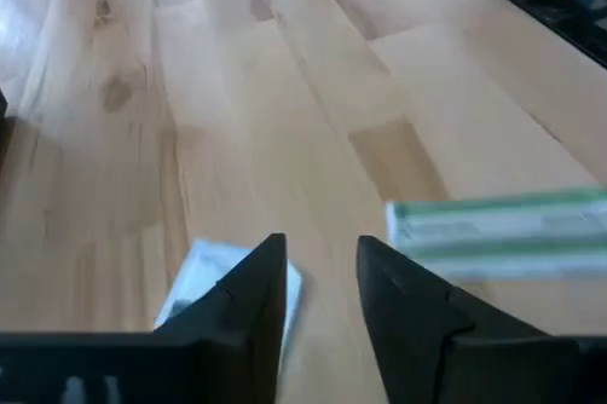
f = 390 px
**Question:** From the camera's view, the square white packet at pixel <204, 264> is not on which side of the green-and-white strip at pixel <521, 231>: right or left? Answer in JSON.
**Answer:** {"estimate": "right"}

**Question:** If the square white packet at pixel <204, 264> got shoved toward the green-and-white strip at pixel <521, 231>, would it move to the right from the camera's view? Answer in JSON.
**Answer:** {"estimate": "yes"}

